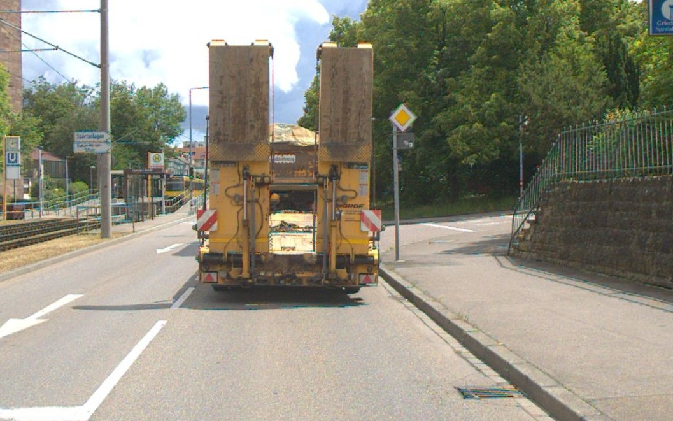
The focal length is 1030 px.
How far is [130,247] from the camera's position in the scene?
2792 centimetres

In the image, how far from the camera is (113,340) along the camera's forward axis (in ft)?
35.1

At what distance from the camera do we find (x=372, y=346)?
10.6 meters

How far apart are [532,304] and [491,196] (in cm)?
3629

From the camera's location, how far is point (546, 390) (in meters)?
7.84

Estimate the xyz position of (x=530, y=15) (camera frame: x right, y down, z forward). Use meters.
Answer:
(8.32, -8.02, 44.71)

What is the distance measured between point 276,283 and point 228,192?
4.49 feet

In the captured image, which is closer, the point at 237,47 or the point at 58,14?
the point at 237,47

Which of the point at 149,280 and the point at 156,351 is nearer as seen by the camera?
the point at 156,351

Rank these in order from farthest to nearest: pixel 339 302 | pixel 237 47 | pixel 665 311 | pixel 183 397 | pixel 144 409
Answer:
pixel 339 302
pixel 237 47
pixel 665 311
pixel 183 397
pixel 144 409

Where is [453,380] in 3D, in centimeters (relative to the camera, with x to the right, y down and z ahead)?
(97, 135, 865)

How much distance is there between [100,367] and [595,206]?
10.5m

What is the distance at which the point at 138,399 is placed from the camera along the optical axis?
7.69 metres

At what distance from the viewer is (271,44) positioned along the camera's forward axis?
13.8 meters

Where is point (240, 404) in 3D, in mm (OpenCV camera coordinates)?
(-696, 1342, 7474)

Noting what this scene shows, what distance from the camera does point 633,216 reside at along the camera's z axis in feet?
50.8

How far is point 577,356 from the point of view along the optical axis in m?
8.98

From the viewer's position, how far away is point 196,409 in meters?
7.32

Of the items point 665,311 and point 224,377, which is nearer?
point 224,377

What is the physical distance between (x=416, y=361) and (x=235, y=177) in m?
5.09

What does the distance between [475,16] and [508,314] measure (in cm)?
3425

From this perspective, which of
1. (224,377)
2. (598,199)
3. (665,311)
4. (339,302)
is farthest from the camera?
(598,199)

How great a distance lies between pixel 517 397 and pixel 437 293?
261 inches
